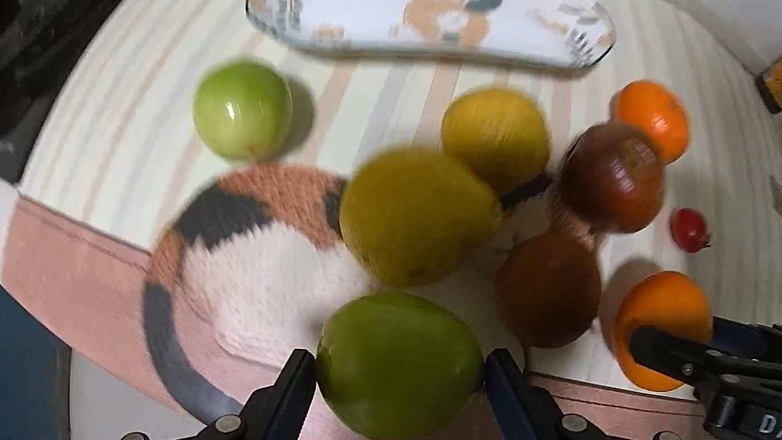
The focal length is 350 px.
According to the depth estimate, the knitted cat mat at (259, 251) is 19cm from the camera.
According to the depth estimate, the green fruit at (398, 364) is 10cm from the camera.
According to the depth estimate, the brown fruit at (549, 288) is 14cm from the camera.
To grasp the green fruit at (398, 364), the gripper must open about 5cm.
